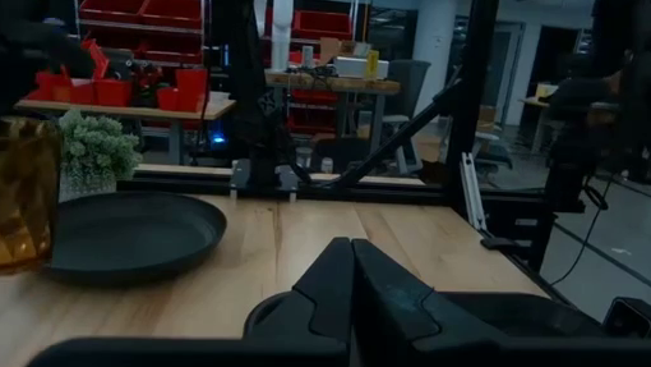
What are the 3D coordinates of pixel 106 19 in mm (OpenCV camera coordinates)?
(-1936, -1444, 3616)

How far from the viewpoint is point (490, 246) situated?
628 mm

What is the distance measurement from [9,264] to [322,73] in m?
2.137

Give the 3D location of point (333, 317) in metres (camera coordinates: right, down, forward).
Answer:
(0.001, 0.021, 0.065)

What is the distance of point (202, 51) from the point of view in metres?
3.646

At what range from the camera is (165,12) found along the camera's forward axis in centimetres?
362.7

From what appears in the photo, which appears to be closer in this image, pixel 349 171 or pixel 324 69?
pixel 349 171

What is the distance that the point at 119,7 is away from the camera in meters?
3.646

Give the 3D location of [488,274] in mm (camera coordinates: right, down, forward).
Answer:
(216, 120, 548)

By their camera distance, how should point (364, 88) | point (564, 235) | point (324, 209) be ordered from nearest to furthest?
point (324, 209) → point (364, 88) → point (564, 235)

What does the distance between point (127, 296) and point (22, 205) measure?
14.3 centimetres

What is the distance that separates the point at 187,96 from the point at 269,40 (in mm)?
539

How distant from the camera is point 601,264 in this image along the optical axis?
8.850 ft

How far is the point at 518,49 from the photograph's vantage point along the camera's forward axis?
5.037 metres

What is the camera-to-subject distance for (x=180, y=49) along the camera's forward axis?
366.7 cm

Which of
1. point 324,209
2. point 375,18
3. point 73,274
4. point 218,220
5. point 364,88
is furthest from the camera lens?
point 375,18

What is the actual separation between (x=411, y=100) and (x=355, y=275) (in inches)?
99.63

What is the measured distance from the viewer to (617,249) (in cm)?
292.4

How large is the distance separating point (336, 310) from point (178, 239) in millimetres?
538

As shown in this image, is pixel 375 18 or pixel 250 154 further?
pixel 375 18

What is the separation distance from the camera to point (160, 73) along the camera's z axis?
7.065ft

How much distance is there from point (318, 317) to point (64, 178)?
2.255 feet

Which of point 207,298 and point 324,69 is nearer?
point 207,298
